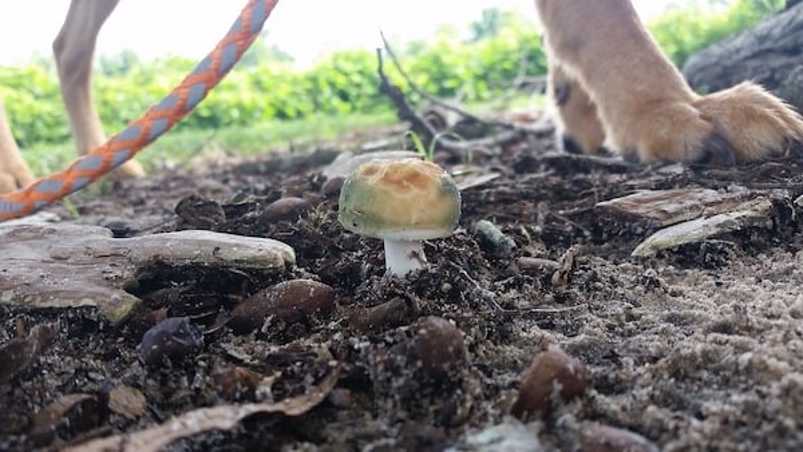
What's the range from the camera to the piece of bark at pixel [679, 205] in mm? Return JSON.
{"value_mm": 627}
Distance of the spot at [576, 118] from the lens in mm? Return JSON.
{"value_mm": 886}
Estimate, in the real 3D scene, the distance from the spot at [651, 293] to the spot at [580, 28]. [mm] Return JSON.
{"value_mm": 257}
For this image, determine the depth of the spot at [48, 245]. [mm] Return JSON.
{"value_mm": 596}
Quick check: how far is the piece of bark at pixel [679, 205] from the spot at [576, 118] in mm? Return JSON.
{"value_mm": 268}
Quick one: the spot at [580, 28] or the spot at [651, 293], which is farther out from the camera? Return JSON.
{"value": "spot at [580, 28]"}
